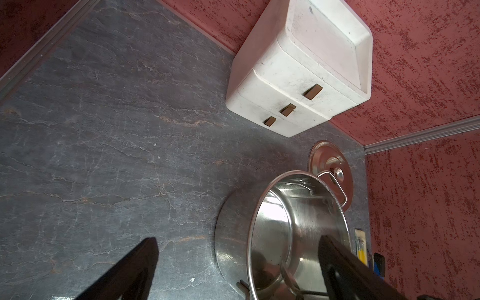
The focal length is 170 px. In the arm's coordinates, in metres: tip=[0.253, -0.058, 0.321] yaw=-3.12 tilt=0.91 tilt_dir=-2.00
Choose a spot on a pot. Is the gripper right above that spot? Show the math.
Pot: pixel (225, 241)
Going straight down, the gripper lands at: (165, 218)
Offset right in the picture ~ 0.108 m
Offset up in the picture ~ -0.040 m
Picture right, in the arm's axes = (cos(yaw), sin(yaw)) = (cos(-3.12), sin(-3.12)) = (-1.000, -0.022)
Picture up, in the arm's axes = (-sin(yaw), cos(yaw)) = (0.022, -1.000)
Move = offset right * picture right + offset up * picture up = 0.108 * (-1.000, -0.022) + (-0.040) * (0.022, -1.000) = (-0.109, 0.038) m
New position = tip + move = (0.253, -0.058) + (-0.109, 0.038) = (0.144, -0.020) m
Length of the move = sqrt((-0.109)**2 + 0.038**2) = 0.115 m
Lined up (within 0.02 m)? 0.115 >= 0.02, so no
